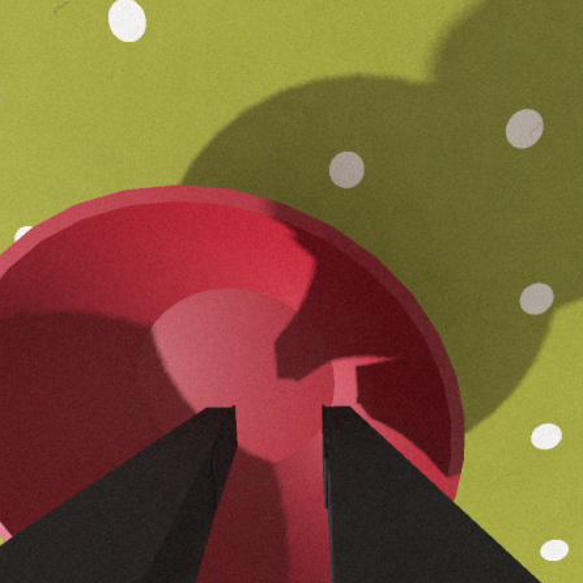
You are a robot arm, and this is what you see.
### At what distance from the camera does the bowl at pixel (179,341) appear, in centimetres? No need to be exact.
about 11 cm

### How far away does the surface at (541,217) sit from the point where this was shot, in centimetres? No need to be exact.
about 9 cm

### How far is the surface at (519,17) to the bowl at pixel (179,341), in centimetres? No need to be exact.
about 13 cm

